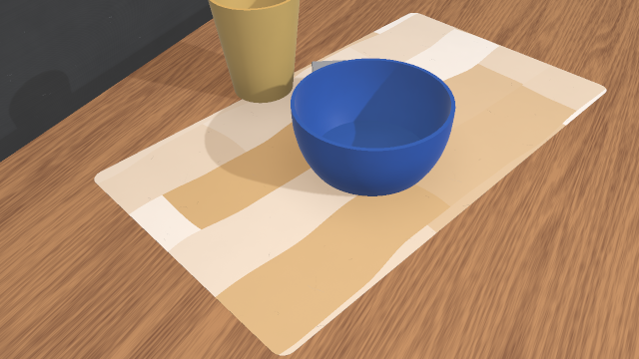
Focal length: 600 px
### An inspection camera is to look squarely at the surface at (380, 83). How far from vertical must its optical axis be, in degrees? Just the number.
82

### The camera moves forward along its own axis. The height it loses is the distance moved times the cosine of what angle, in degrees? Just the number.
49

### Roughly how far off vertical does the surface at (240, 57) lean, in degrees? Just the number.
7

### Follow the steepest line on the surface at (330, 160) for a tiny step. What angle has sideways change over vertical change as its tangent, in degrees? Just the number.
5

